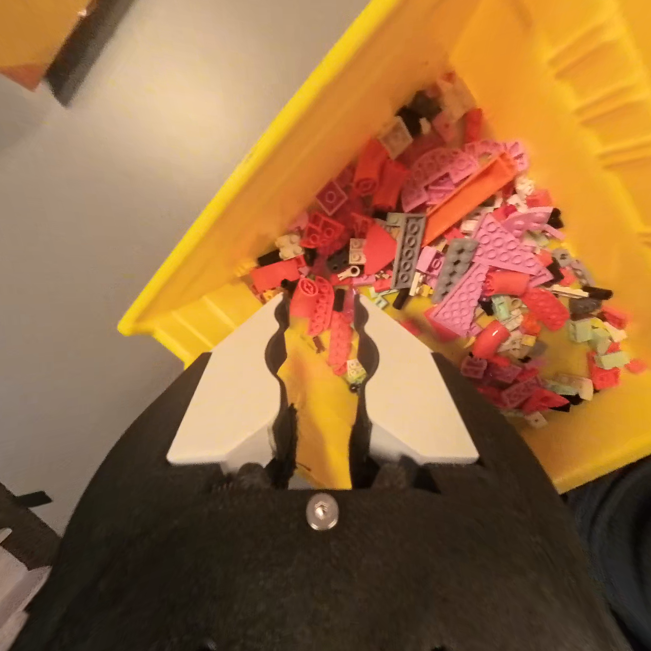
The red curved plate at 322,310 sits 21cm from the camera.
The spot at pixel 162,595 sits 4cm from the camera.
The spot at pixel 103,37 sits 16cm from the camera.
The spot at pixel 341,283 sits 20cm from the camera.
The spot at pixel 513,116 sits 15cm from the camera.
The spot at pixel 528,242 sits 18cm from the camera.
